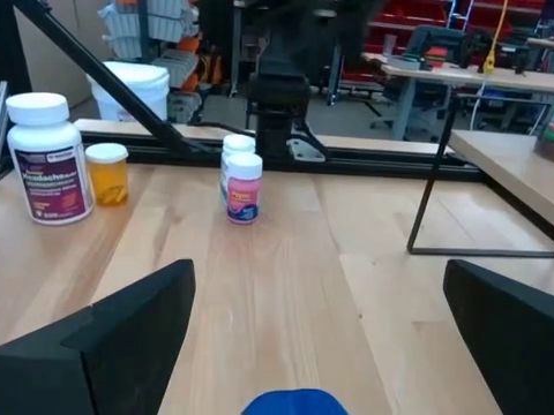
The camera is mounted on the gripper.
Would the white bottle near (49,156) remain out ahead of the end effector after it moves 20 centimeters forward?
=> Yes.
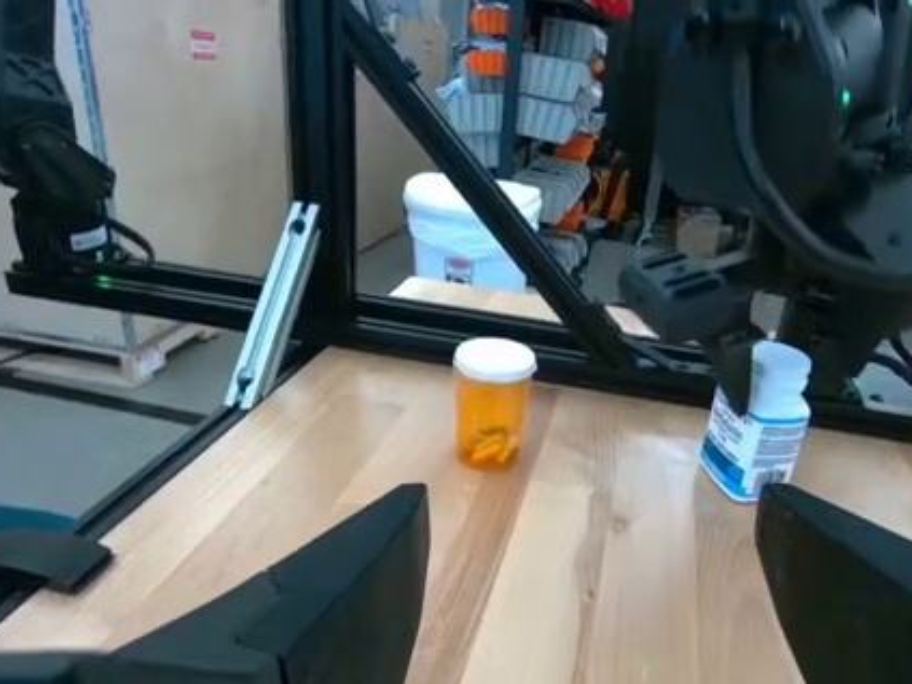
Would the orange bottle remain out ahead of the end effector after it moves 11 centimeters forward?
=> Yes.
